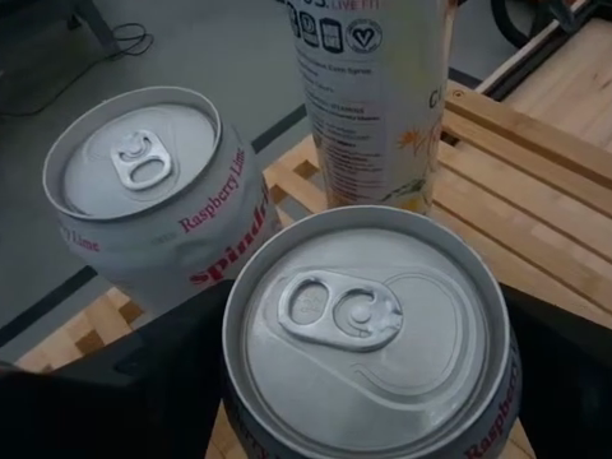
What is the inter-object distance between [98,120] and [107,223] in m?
0.041

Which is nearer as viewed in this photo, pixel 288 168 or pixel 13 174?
pixel 288 168

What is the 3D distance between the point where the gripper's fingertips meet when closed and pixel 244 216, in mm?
49

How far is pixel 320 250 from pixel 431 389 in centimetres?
3.7

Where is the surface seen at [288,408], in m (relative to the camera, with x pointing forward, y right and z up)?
(0.074, -0.003, -0.032)

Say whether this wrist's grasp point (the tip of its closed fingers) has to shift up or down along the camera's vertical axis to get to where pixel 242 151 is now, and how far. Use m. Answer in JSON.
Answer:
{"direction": "up", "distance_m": 0.045}

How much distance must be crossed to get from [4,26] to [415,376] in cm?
285.6

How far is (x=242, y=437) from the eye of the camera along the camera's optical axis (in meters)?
0.077

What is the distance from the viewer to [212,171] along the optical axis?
0.392 feet

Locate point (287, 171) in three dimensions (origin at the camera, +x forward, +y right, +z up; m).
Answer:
(0.278, -0.012, 0.039)

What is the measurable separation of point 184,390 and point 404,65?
11.1 centimetres

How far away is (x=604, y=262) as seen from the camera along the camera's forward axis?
20.6cm

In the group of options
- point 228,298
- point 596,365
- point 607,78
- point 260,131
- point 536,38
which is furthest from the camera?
point 260,131

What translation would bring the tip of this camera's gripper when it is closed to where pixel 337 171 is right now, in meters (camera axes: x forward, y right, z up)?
(0.068, -0.004, 0.045)

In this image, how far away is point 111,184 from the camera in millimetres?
120

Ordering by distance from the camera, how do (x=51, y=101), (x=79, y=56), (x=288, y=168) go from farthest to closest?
(x=79, y=56) → (x=51, y=101) → (x=288, y=168)

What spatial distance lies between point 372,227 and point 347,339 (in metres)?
0.028

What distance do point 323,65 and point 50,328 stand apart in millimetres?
1628

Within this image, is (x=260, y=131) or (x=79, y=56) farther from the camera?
(x=79, y=56)

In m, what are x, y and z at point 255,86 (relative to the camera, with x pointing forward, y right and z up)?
(2.055, -0.244, 0.706)

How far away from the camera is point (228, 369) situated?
0.256 ft

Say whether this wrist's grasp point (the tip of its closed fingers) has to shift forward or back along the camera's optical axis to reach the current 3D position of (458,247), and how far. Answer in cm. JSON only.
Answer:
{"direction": "back", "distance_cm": 2.2}

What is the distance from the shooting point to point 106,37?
7.655ft

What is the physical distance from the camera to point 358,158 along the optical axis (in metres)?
0.163

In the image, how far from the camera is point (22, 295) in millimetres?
1551

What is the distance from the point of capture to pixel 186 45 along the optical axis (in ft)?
7.775
